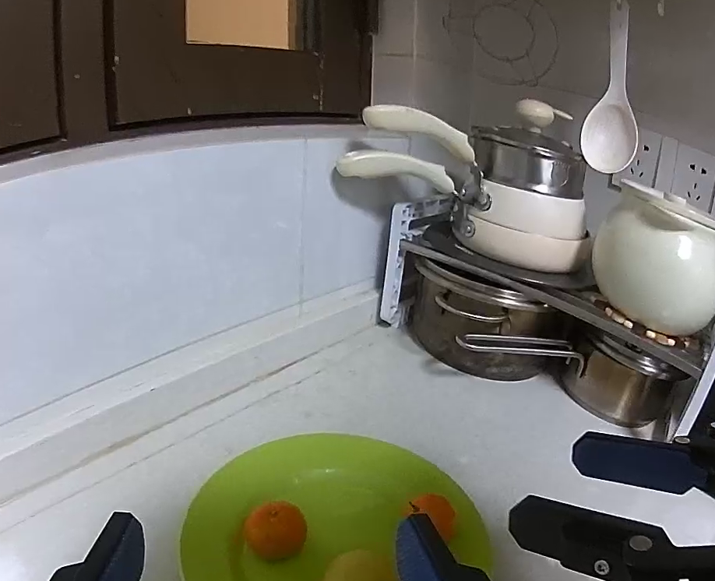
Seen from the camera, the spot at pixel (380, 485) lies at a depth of 36.1 centimeters.
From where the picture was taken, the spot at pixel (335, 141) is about 50.0 centimeters away.
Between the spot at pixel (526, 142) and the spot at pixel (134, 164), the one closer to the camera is the spot at pixel (134, 164).
